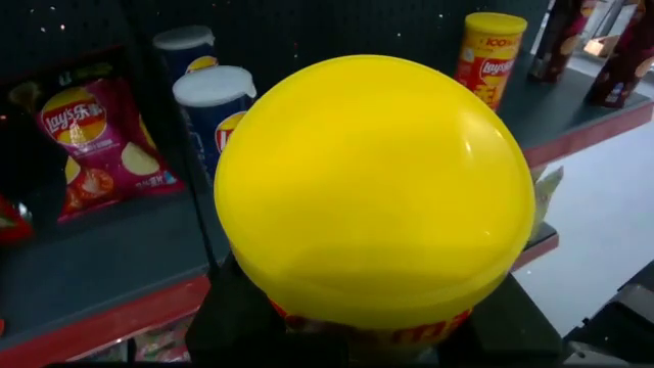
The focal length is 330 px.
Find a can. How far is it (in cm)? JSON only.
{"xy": [494, 29], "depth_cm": 40.3}
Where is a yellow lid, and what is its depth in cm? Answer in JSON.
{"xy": [373, 190], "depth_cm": 6.6}
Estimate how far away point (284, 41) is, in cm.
57.0
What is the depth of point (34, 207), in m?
0.46
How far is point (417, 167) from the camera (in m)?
0.07
